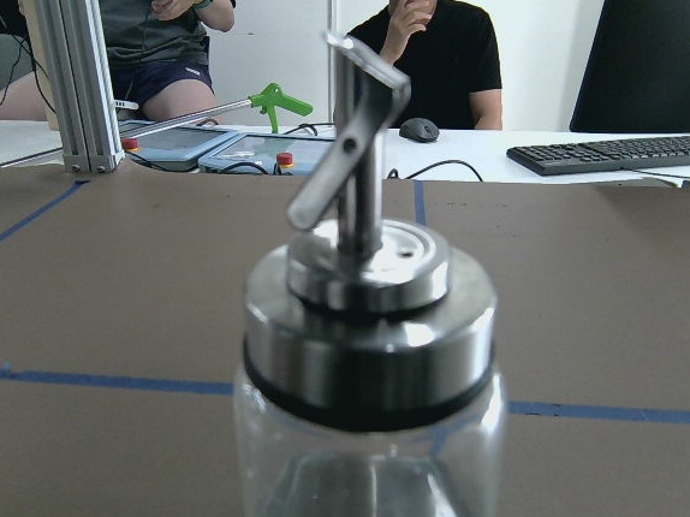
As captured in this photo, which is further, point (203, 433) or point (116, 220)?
point (116, 220)

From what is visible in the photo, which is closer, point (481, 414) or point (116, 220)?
point (481, 414)

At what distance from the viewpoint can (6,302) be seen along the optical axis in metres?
0.417

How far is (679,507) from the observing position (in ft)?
0.864

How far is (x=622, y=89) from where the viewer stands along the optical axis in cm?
72.9

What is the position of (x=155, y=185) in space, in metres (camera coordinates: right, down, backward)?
(-0.227, -0.087, -0.662)

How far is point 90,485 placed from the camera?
0.268 meters

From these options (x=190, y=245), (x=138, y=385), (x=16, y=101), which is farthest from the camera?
(x=16, y=101)

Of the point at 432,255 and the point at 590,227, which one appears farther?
the point at 590,227

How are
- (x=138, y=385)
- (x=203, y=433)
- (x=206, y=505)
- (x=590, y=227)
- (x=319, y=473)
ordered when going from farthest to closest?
(x=590, y=227) > (x=138, y=385) > (x=203, y=433) > (x=206, y=505) > (x=319, y=473)

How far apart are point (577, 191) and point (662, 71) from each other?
22.5 centimetres

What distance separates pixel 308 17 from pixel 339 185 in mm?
2502

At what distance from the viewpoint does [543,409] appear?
32.3 cm

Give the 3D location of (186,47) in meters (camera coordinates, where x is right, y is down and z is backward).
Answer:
(-0.475, -0.635, -1.652)

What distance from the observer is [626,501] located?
266 mm

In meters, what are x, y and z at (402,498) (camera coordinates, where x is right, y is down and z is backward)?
(0.011, 0.045, -0.104)

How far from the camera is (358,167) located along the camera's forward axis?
10.1 cm

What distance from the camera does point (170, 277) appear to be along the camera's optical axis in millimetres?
457

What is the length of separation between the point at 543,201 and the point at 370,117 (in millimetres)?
573

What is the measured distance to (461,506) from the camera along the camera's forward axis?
0.112 metres

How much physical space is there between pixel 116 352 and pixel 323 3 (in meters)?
2.299

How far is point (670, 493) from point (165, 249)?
1.356ft

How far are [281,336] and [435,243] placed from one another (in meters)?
0.037
